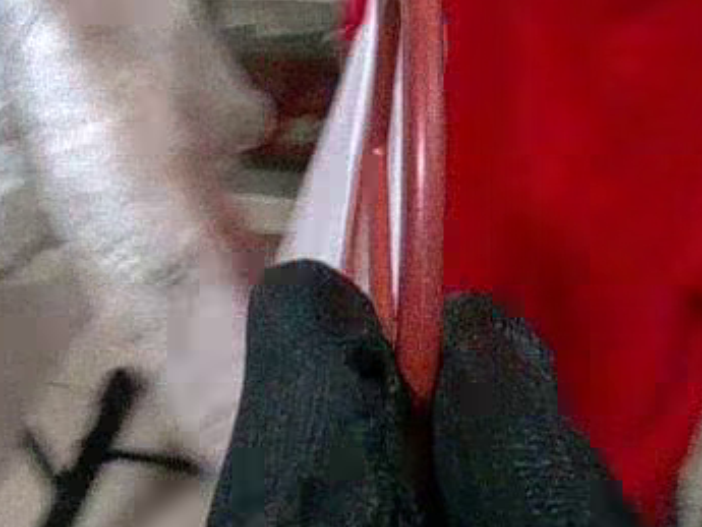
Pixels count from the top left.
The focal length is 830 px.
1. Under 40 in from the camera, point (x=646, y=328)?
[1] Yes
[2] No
[1]
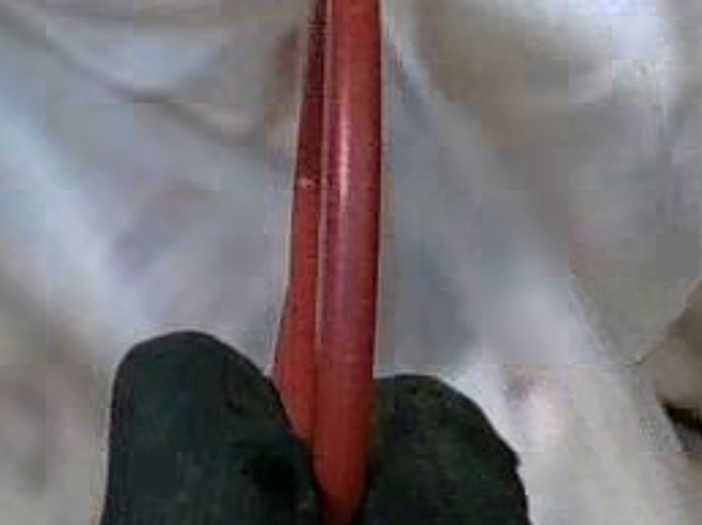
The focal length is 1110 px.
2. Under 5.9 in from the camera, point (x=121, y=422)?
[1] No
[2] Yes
[2]
